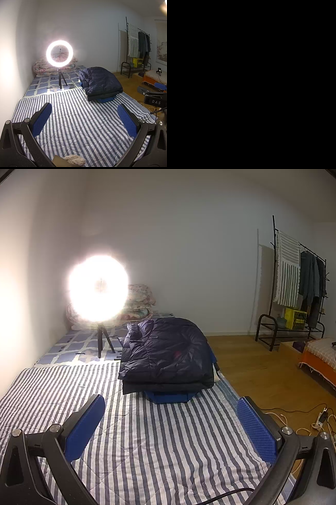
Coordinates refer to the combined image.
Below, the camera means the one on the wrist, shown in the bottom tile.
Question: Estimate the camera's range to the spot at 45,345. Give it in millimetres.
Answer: The camera is 781 millimetres from the spot at 45,345.

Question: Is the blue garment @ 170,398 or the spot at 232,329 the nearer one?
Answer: The blue garment @ 170,398 is nearer the lens.

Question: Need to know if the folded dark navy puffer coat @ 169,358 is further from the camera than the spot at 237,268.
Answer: no

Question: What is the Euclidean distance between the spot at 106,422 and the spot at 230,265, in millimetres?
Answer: About 2049 millimetres, straight-line.

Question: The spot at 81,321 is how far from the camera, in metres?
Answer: The camera is 1.132 metres from the spot at 81,321.

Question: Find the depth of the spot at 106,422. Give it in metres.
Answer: Estimated at 0.379 metres.

